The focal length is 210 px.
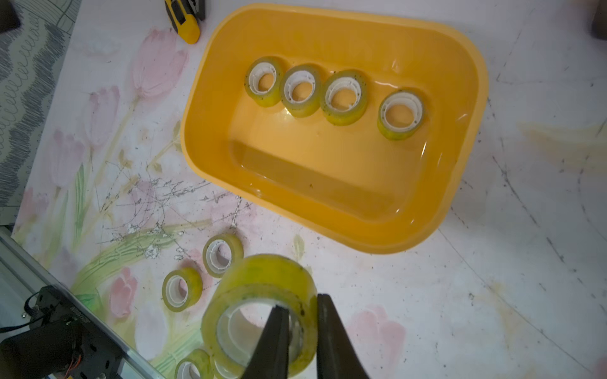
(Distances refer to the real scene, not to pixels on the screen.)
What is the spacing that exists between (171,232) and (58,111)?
35.7 cm

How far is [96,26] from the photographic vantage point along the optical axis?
389mm

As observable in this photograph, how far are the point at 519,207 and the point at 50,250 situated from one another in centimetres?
65.5

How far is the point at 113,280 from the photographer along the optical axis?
318mm

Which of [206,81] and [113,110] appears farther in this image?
[113,110]

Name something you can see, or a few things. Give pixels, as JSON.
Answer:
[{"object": "transparent tape roll", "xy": [262, 279]}]

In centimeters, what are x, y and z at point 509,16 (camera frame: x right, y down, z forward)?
(19.3, -14.6, 19.6)

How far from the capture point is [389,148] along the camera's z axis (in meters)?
0.21

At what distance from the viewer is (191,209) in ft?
0.94

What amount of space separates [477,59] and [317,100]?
0.437 ft

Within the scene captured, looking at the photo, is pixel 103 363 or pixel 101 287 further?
pixel 101 287

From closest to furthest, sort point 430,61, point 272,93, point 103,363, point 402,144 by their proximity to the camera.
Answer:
point 430,61 → point 402,144 → point 272,93 → point 103,363

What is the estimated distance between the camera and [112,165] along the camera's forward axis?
34.1 centimetres

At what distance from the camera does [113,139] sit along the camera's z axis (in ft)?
1.14

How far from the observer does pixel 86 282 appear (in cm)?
33.5

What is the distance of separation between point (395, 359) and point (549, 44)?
0.30 metres

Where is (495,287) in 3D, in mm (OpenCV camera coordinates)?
(167, 81, 181)

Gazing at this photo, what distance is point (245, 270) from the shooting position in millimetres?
87
